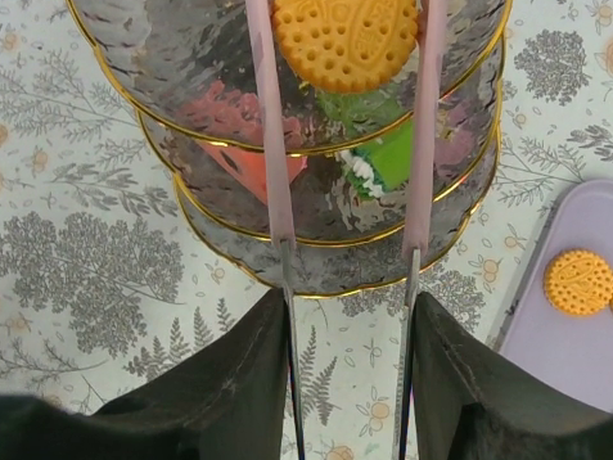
The distance from the camera to pixel (158, 312) comes out to 42.8 centimetres.
Pixel (391, 451) is at a depth of 39.0 centimetres.
As the crow flies, pixel (185, 292) to pixel (350, 261) is 12.6 centimetres.
Judging by eye, pixel (46, 292) is 44.2 centimetres from the camera.
The camera sees pixel (168, 194) at a depth of 44.2 centimetres.
Pixel (350, 261) appears at a camera distance of 41.3 centimetres.
Pixel (46, 292) and pixel (572, 85) are 43.7 centimetres apart.
As the crow flies, pixel (168, 194) to pixel (158, 312) is 9.1 centimetres.
